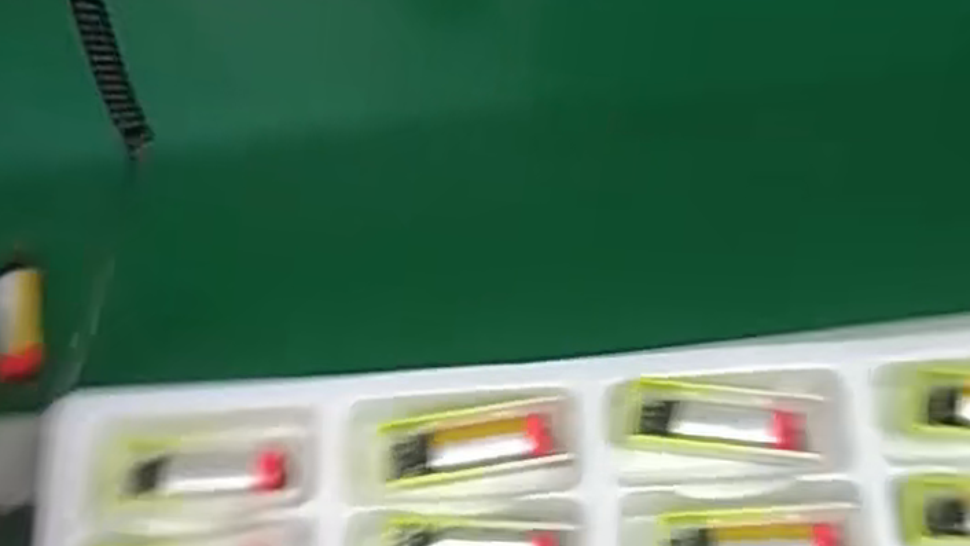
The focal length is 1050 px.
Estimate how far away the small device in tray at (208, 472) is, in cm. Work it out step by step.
Opposite edges: (128, 474), (291, 470)
Physical size ~ 6.9 cm
Apparent size = sqrt((291 - 128)**2 + (474 - 470)**2) = 163 px
Depth = focal length * physical size / apparent size = 1050 * 6.9 / 163 = 44.4 cm
